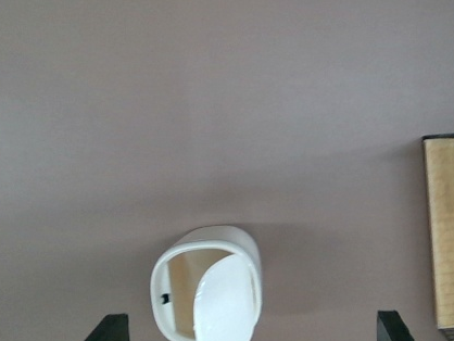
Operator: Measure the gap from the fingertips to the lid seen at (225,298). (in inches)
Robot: Something like 14.0 inches.
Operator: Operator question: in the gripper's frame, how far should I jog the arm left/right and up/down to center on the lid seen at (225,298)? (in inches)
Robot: Go 2.4 inches to the left and 5.7 inches down.
